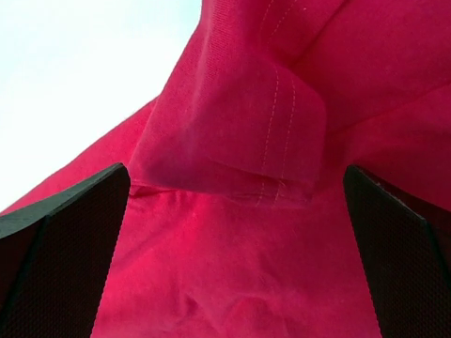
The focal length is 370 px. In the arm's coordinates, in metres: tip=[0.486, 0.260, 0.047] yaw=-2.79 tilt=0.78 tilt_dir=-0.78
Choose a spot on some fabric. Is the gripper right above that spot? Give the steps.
Fabric: at (365, 35)
Spot straight below the gripper: (234, 172)
Gap right in the image ≈ 0.047 m
Gap up in the image ≈ 0.054 m
Image right, in the arm's axes = (cos(yaw), sin(yaw)) = (cos(-2.79), sin(-2.79)) = (-0.939, -0.344)
Image up, in the arm's axes = (-sin(yaw), cos(yaw)) = (0.344, -0.939)
Move = gap right × image right + gap up × image up = 0.047 × (-0.939, -0.344) + 0.054 × (0.344, -0.939) = (-0.026, -0.067) m
New position = tip + move = (0.486, 0.260) + (-0.026, -0.067) = (0.460, 0.193) m
Length of the move = √((-0.026)² + (-0.067)²) = 0.072 m
Lined up (within 0.02 m)? 0.072 ≥ 0.02, so no
